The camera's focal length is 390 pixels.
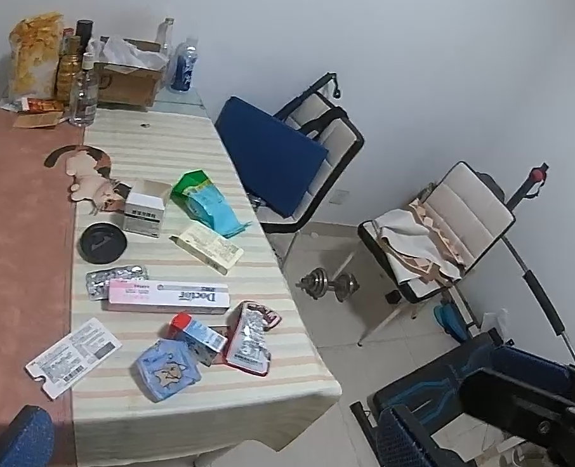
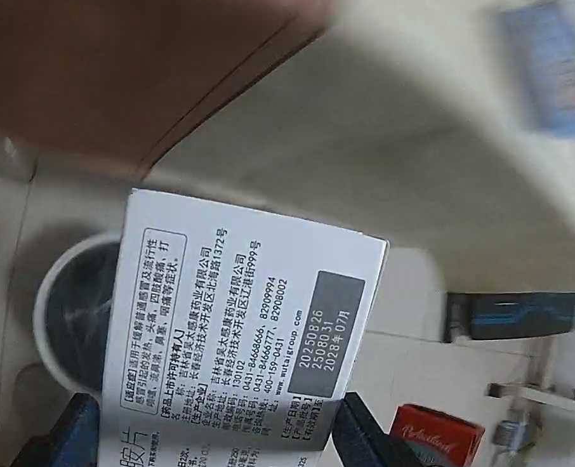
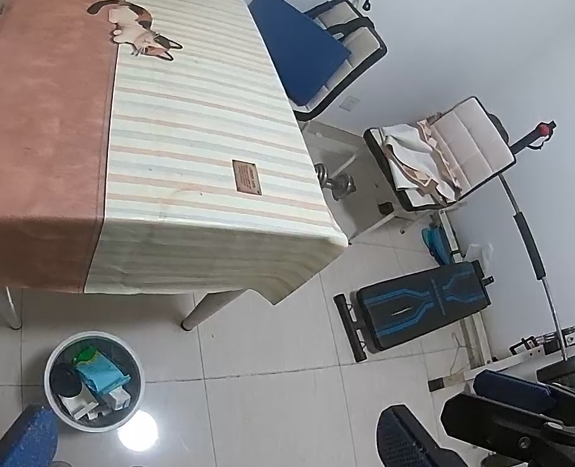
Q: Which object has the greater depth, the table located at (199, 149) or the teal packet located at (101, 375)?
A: The teal packet.
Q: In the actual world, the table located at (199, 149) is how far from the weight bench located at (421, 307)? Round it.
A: Estimated: 141 cm.
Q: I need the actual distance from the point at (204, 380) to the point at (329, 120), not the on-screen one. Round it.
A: roughly 157 cm
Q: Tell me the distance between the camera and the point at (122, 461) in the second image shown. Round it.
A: Somewhere near 9 cm.
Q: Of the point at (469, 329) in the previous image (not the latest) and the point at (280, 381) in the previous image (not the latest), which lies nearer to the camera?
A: The point at (280, 381) in the previous image (not the latest) is closer.
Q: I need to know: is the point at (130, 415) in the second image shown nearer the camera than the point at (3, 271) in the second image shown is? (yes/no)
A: yes
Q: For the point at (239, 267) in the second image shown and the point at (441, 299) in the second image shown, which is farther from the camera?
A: The point at (441, 299) in the second image shown is further.
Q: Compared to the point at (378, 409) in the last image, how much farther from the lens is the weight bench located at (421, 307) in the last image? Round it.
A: Approximately 23 cm.
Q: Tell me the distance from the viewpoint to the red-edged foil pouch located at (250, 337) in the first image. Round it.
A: 62 cm from the camera.
